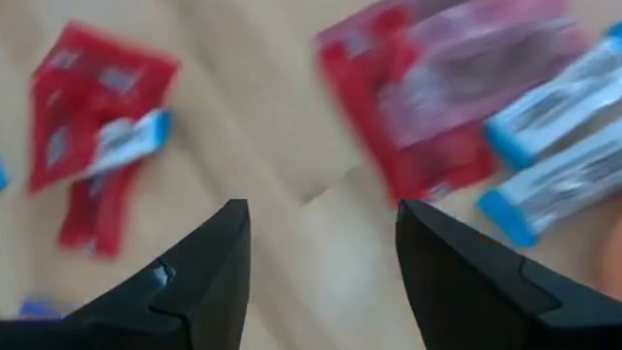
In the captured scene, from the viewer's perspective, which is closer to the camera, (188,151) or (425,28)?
(425,28)

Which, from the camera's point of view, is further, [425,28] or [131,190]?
[131,190]

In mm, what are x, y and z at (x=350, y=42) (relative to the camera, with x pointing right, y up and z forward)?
(24, 79, 281)

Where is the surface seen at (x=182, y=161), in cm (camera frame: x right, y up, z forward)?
(-8.4, 0.9, 30.5)

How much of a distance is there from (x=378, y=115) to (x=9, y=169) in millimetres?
277

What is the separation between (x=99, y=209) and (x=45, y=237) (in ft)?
0.177

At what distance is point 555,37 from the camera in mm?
248

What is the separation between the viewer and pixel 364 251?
26.4 centimetres

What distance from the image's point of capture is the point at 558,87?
0.240 m

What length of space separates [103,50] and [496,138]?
27.1cm

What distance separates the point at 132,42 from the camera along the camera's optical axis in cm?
33.2

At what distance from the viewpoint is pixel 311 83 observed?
288mm

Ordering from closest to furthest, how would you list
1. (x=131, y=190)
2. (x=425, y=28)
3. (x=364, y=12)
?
(x=425, y=28), (x=364, y=12), (x=131, y=190)

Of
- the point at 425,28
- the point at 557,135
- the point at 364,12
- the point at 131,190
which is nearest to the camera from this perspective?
the point at 557,135

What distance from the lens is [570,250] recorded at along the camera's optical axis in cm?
23.7

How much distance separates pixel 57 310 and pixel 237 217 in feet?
0.922

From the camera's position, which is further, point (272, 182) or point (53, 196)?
point (53, 196)

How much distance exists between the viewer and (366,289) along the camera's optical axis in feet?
0.856

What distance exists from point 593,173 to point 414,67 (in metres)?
0.101

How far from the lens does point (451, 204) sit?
0.255 metres

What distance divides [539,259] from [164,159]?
0.226 m

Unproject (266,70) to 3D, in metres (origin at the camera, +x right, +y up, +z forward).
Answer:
(-0.029, 0.067, 0.299)

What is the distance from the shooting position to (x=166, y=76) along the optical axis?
1.046 feet
